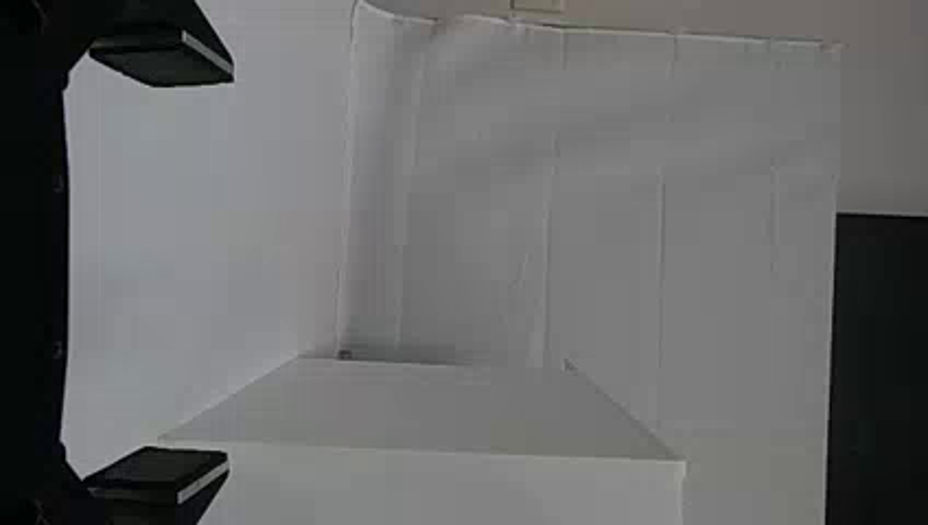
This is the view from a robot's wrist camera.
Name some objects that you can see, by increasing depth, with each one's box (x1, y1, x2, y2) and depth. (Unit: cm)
1. white fabric sheet: [341, 4, 840, 525]; 95.7 cm
2. black panel: [827, 214, 928, 525]; 98.3 cm

